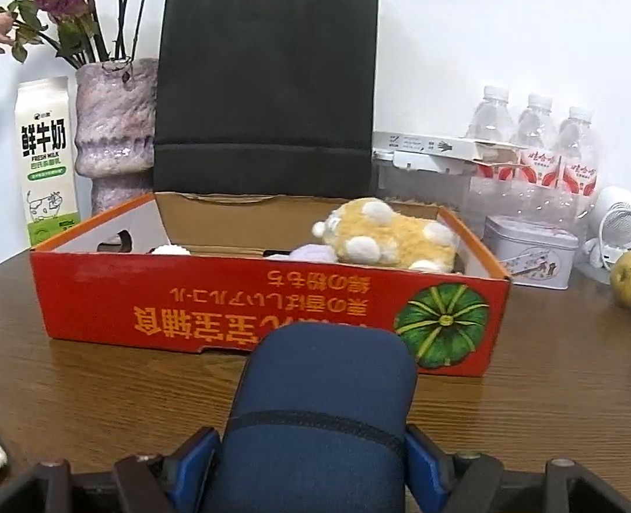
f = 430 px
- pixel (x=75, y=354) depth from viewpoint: 0.269 meters.
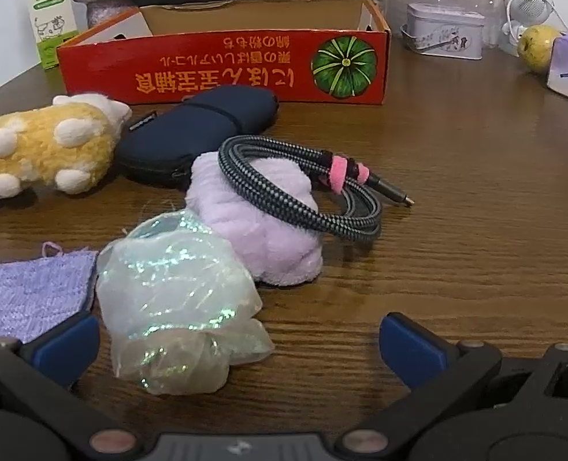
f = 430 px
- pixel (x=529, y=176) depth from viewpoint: 0.283 meters.
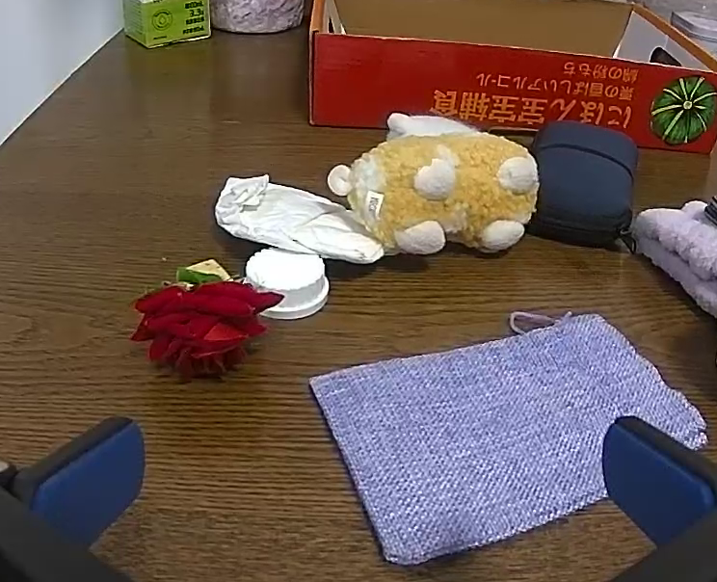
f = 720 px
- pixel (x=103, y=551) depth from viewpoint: 0.223 meters.
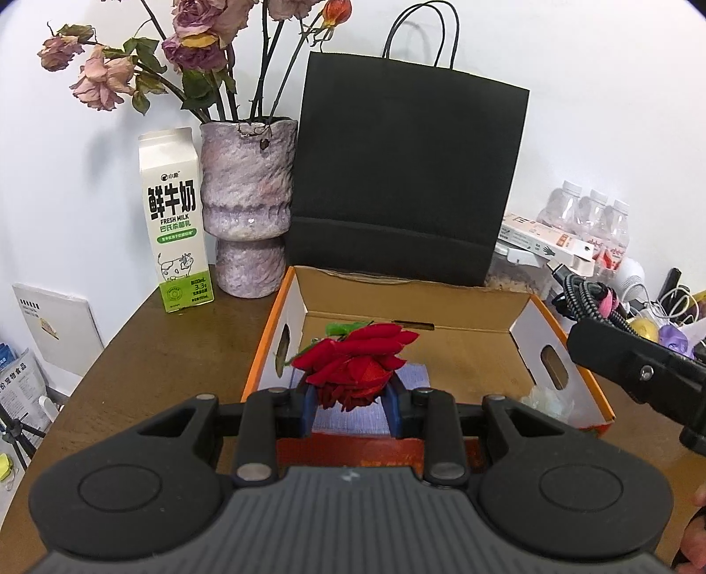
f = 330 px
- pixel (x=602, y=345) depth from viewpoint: 0.095 meters.
